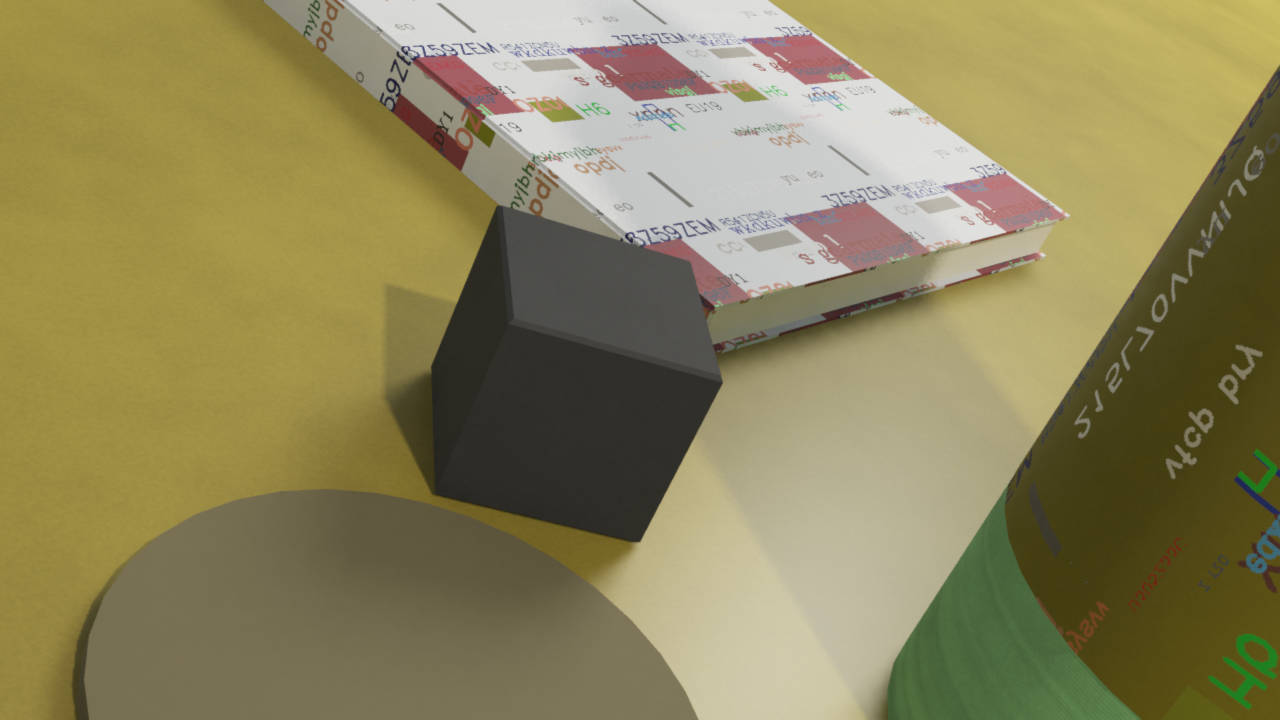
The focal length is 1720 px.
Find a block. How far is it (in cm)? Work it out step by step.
Location: (570, 377)
Edge pixels: (534, 517), (616, 240)
Apparent size = sqrt((616 - 534)**2 + (517 - 240)**2) = 289 px
Actual size ~ 4.9 cm
Distance from the camera = focal length * actual size / apparent size = 1720 * 4.9 / 289 = 29.2 cm
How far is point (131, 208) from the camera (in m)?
0.310
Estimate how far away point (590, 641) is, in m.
0.257
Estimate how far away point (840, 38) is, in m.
0.552
